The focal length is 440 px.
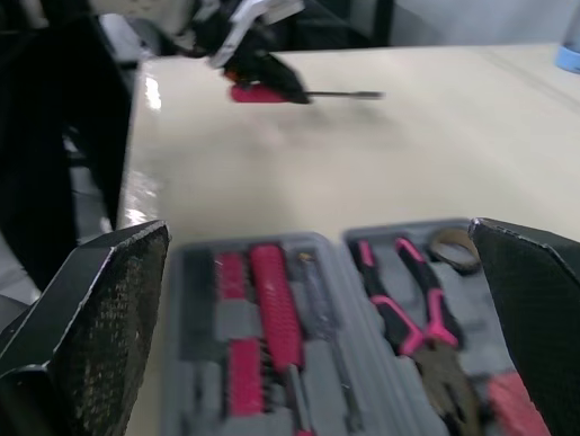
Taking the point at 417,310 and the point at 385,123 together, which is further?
the point at 385,123

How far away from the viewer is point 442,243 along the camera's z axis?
34.3 cm

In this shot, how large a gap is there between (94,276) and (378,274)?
27.3 cm

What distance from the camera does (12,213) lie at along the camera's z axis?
2.718ft

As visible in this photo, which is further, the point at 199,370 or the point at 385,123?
the point at 385,123

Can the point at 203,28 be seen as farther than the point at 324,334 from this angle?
Yes

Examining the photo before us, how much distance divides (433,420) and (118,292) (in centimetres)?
21.3

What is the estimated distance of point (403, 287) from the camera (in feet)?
1.022

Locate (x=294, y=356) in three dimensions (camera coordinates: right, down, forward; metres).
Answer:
(0.002, 0.079, 0.254)

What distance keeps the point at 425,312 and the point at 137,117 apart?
1.313 ft

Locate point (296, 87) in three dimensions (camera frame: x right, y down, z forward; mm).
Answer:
(7, -142, 473)

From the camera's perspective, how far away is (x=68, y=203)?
0.880 metres

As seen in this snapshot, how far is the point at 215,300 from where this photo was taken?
293 mm

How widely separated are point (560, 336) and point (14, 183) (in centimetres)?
92.7

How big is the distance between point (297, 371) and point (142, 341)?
18.3 centimetres

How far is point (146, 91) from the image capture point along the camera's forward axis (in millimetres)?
589

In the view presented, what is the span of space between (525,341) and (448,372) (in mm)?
189

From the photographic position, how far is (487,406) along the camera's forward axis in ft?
0.788

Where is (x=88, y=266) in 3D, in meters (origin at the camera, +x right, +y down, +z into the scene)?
(-0.031, 0.007, 0.067)

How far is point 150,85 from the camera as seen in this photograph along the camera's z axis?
609 mm

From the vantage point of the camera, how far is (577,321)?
6.8 cm

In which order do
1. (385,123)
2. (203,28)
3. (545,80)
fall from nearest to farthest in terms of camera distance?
1. (203,28)
2. (385,123)
3. (545,80)

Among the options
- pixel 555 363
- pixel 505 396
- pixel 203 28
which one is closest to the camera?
pixel 555 363
